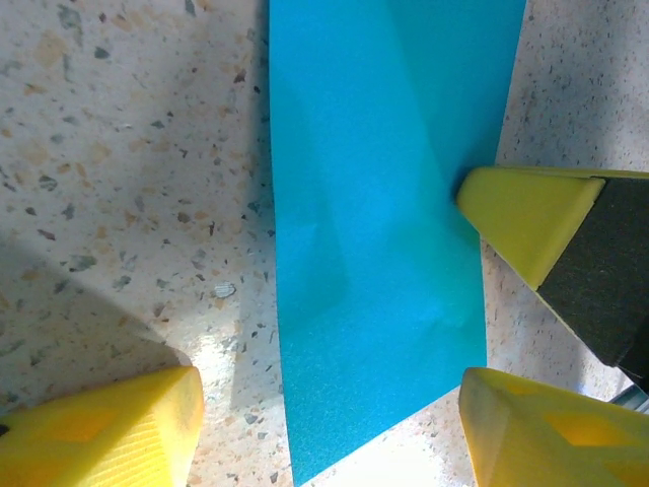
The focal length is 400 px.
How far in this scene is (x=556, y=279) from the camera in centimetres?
11.3

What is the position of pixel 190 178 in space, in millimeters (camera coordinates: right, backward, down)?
(-28, -82, -14)

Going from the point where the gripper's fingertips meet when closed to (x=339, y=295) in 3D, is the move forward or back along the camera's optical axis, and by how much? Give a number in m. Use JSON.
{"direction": "forward", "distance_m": 0.019}

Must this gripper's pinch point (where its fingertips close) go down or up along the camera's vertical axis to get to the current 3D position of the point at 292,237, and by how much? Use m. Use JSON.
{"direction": "up", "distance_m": 0.035}

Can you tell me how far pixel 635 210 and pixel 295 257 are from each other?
0.091 m

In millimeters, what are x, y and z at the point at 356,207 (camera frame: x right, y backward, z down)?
(9, -110, -10)

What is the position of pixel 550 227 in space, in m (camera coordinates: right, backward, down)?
(0.064, -0.111, -0.004)

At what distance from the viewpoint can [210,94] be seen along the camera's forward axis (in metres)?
0.081

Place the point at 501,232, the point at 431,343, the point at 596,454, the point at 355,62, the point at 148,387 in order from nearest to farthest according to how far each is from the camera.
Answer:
1. the point at 596,454
2. the point at 148,387
3. the point at 355,62
4. the point at 501,232
5. the point at 431,343

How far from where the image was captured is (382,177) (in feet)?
0.371

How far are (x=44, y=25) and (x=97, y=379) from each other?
0.214 feet

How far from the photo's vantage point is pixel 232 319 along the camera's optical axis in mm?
96

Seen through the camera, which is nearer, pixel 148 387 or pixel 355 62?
pixel 148 387

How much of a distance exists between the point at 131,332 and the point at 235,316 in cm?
2.4

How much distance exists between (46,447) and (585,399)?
0.093 m

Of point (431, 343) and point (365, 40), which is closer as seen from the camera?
point (365, 40)

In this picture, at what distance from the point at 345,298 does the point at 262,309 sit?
0.026 meters

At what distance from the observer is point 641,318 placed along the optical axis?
4.34 inches

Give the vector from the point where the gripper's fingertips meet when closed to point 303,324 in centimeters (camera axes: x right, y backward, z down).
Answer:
(-0.7, -1.4, -1.2)

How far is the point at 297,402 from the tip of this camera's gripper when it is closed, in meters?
0.023

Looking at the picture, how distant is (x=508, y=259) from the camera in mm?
119

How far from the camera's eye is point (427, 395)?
147mm

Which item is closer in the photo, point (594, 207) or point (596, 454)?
point (596, 454)

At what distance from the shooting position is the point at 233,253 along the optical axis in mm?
92

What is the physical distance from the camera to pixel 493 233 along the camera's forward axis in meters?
0.124

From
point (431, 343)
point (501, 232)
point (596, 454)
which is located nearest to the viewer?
point (596, 454)
